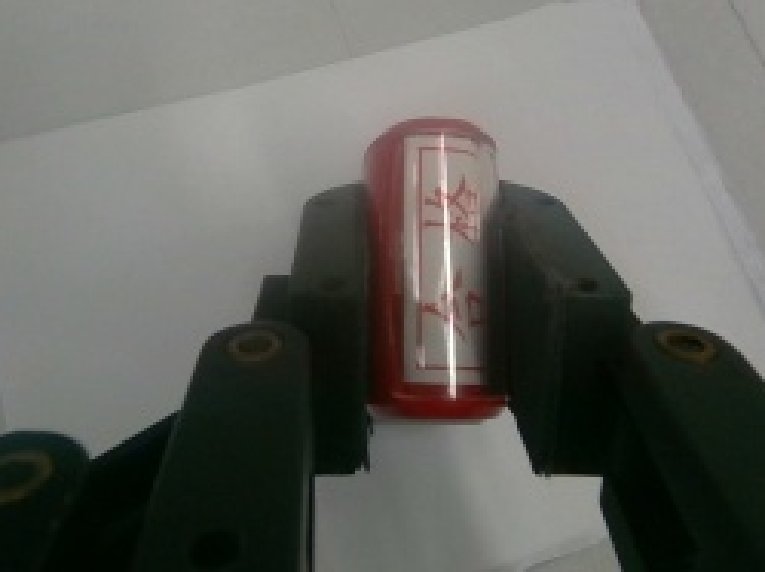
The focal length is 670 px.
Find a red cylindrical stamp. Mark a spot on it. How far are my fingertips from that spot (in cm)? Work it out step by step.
Where the fingertips would meet: pixel (421, 242), depth ≈ 11.2 cm
Red cylindrical stamp: pixel (429, 160), depth ≈ 9.5 cm
Ahead = object depth - fingertip depth = 9.5 - 11.2 = -1.7 cm
Right of the fingertips ≈ 0.0 cm
Down from the fingertips ≈ -1.3 cm
Distance = sqrt(ahead^2 + right^2 + down^2) = sqrt((-1.7)^2 + 0.0^2 + (-1.3)^2) = 2.1 cm
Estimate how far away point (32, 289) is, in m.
0.132
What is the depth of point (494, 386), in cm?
8.6
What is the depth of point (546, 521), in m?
0.123
